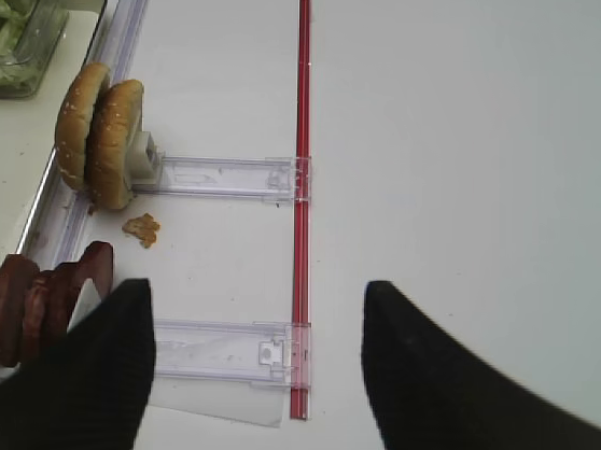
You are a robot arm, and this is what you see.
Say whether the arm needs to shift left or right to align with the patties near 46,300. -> left
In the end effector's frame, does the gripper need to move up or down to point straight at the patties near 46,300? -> down
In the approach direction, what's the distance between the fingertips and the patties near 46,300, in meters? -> 0.146m
